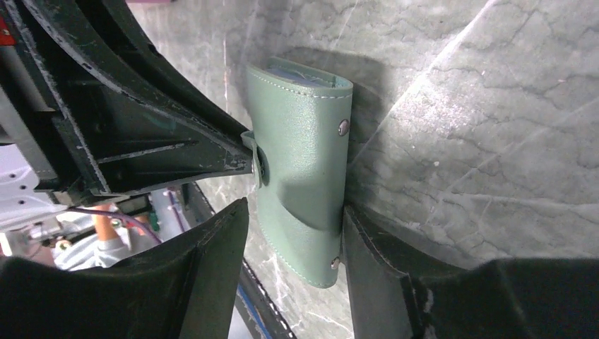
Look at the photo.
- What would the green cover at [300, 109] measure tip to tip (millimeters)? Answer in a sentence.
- In real life, the green cover at [300, 109] is about 104 millimeters long.
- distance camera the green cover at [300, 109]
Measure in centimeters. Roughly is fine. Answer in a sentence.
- From where the picture was taken, the green cover at [300, 109] is about 12 centimeters away.
